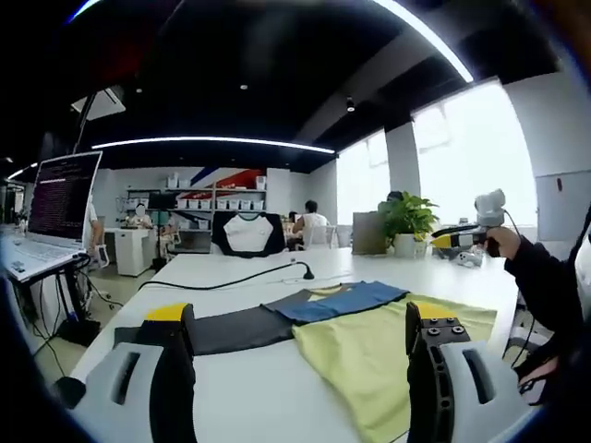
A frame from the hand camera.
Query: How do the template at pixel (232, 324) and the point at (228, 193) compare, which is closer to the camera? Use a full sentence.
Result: Of the point at (228, 193) and the template at pixel (232, 324), the one nearer the lens is the template at pixel (232, 324).
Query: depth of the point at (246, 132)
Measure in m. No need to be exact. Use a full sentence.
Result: Relative to the camera, the point at (246, 132) sits at a depth of 3.7 meters.
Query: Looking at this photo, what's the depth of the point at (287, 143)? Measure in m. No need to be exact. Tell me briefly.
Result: The point at (287, 143) sits 3.9 meters from the camera.
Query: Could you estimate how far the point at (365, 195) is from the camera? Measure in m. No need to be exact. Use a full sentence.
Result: Relative to the camera, the point at (365, 195) sits at a depth of 3.7 meters.
